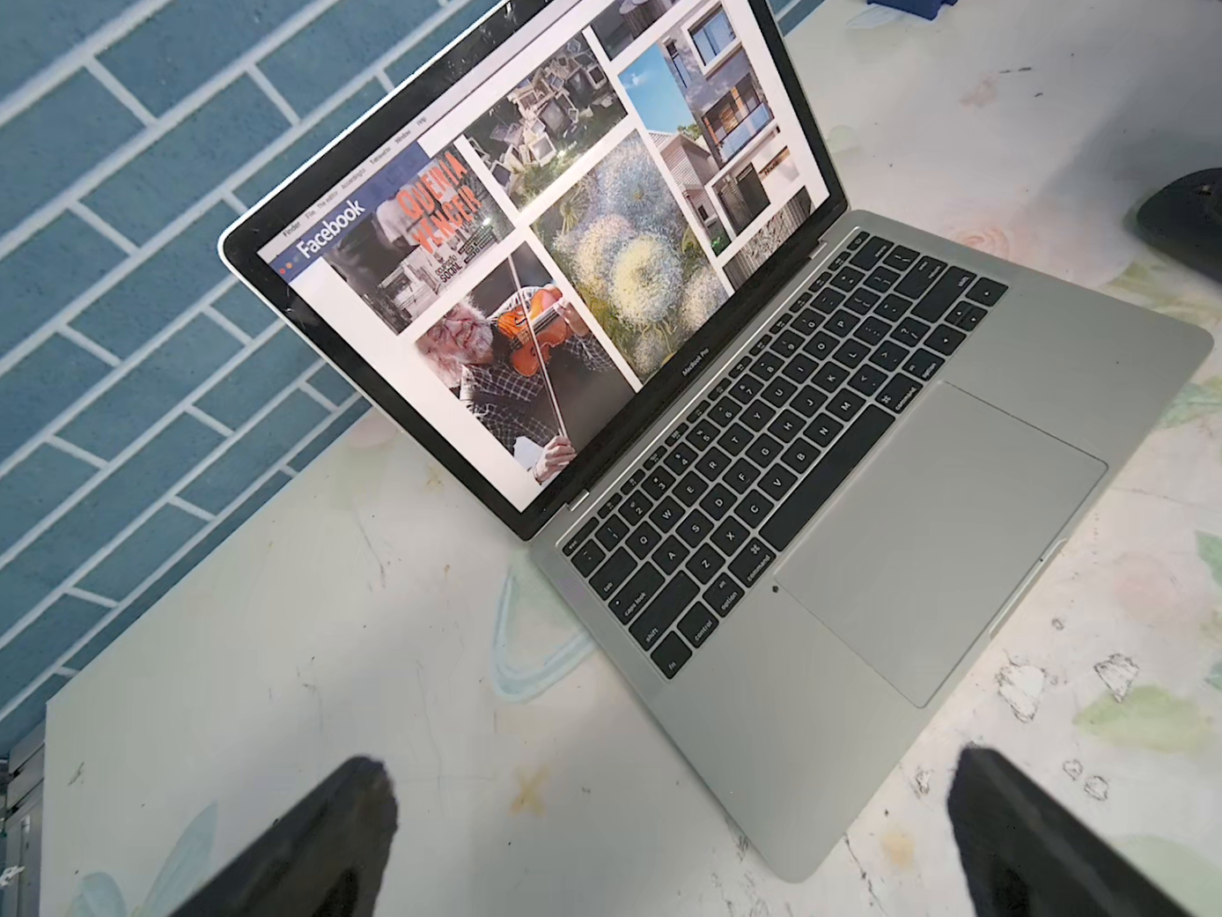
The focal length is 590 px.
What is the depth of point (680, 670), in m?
0.292
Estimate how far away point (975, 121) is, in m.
0.423
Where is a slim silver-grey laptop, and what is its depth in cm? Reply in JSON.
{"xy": [792, 423], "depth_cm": 34.0}
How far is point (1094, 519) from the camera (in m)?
0.269
